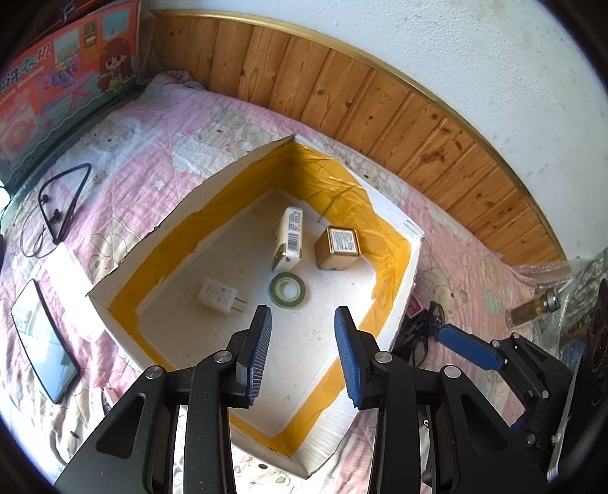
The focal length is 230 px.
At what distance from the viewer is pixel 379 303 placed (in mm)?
275

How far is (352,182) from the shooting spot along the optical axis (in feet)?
0.954

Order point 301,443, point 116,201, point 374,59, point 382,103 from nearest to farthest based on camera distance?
1. point 301,443
2. point 116,201
3. point 374,59
4. point 382,103

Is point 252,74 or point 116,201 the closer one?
point 116,201

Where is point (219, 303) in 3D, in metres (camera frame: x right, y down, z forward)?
(-0.094, 0.059, 0.254)

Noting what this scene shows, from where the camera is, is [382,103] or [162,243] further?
[382,103]

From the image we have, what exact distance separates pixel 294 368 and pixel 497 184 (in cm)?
61.5

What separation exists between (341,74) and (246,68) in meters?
0.222

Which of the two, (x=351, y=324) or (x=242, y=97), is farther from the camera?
(x=242, y=97)

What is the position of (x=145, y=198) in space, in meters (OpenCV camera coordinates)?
(-0.240, -0.082, 0.300)

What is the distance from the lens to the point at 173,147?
36.0 centimetres

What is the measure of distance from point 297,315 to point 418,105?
46.7 centimetres

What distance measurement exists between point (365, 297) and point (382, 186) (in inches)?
10.85

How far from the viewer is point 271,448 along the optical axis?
0.159m

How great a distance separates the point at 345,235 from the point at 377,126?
308mm

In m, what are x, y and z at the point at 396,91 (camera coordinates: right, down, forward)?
(0.195, -0.329, 0.369)

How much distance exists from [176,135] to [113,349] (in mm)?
388

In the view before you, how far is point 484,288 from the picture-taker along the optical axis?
47.5 cm

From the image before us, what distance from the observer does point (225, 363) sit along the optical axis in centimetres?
7.5

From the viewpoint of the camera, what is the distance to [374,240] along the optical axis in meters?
0.336

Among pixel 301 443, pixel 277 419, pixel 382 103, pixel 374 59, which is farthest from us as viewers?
pixel 382 103

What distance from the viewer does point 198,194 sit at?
0.686 ft

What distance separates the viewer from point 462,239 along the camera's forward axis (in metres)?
0.524
